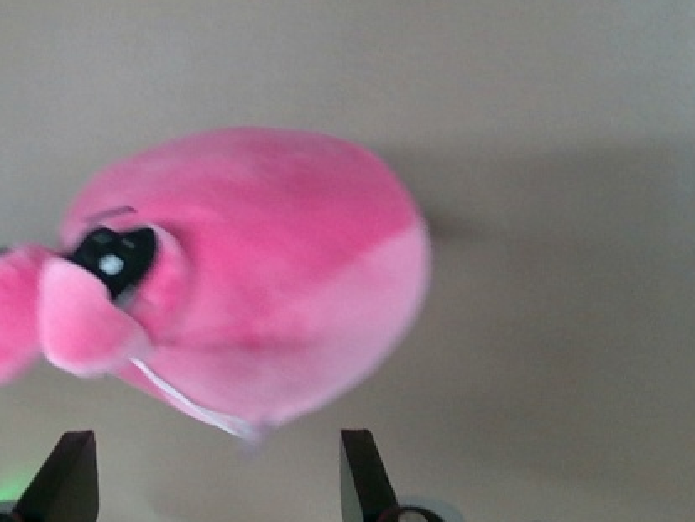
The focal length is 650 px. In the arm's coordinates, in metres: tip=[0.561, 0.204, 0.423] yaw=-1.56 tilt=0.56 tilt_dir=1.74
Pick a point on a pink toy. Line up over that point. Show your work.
Pink toy: pixel (239, 272)
Going straight down, the gripper lands at: (520, 200)
Error right in the image ≈ -0.085 m
Error up in the image ≈ 0.001 m
Image right, in the arm's axes = (cos(yaw), sin(yaw)) = (cos(-1.56), sin(-1.56)) = (0.011, -1.000)
Image up, in the arm's axes = (-sin(yaw), cos(yaw)) = (1.000, 0.011)
Move = error right × image right + error up × image up = -0.085 × (0.011, -1.000) + 0.001 × (1.000, 0.011) = (0.000, 0.085) m
Target = tip + move = (0.561, 0.204) + (0.000, 0.085) = (0.561, 0.289) m
Length of the move = √(0.000² + 0.085²) = 0.085 m
Lined up before moving (within 0.02 m)? 0.085 ≥ 0.02, so no
